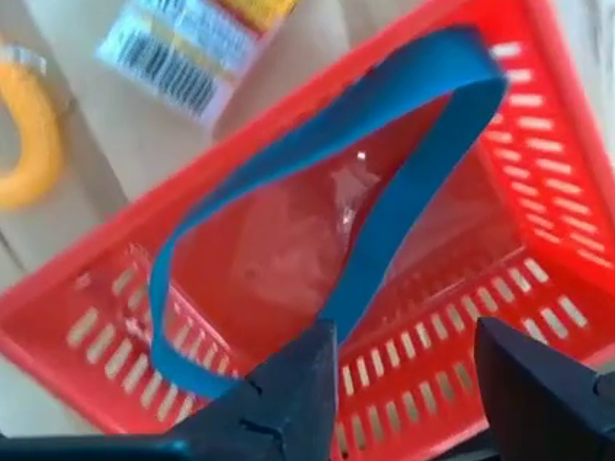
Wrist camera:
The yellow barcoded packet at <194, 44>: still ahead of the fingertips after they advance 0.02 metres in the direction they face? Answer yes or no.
yes

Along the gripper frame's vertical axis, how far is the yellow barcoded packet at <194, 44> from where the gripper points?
Go 6.4 centimetres up.

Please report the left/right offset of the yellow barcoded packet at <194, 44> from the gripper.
5.9 centimetres to the left, more or less.

